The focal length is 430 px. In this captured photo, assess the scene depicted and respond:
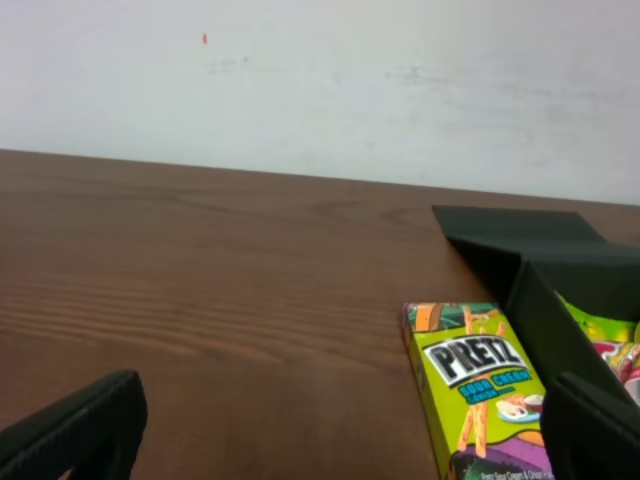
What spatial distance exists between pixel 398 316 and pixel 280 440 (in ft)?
0.495

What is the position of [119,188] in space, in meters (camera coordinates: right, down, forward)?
(-0.255, -0.065, 0.564)

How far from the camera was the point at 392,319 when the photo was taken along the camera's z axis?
370mm

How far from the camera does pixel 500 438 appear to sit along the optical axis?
239 mm

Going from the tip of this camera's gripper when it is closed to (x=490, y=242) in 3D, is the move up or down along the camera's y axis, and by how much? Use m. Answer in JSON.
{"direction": "up", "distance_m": 0.032}

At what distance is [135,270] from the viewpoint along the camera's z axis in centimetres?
41.7

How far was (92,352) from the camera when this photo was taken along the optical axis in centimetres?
32.7

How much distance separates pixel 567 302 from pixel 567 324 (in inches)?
2.85

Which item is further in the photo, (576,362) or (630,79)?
(630,79)

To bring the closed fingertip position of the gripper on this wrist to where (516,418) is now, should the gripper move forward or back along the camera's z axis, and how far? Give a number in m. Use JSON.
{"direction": "forward", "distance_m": 0.154}

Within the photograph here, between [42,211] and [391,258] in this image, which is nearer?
[391,258]

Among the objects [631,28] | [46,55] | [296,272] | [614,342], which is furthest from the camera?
[46,55]

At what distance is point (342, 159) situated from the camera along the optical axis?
62.0 cm

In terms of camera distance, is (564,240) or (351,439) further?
(564,240)

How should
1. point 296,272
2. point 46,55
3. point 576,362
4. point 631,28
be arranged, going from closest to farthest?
point 576,362 → point 296,272 → point 631,28 → point 46,55

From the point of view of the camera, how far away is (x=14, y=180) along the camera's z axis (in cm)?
56.9

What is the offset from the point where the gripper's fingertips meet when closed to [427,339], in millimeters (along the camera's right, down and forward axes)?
(74, 37, 212)

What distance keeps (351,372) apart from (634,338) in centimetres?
22.7

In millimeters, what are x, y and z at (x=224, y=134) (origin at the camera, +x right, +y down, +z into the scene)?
(-134, -150, 623)

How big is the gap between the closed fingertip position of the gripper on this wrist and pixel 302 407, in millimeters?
212

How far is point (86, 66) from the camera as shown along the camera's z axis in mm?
599

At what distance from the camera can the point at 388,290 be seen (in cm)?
40.5

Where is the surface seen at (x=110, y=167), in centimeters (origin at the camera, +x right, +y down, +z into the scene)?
(-29.4, -10.2, 62.1)

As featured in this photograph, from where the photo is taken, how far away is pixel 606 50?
1.676 feet

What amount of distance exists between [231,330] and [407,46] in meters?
0.409

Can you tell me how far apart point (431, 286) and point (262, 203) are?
240 mm
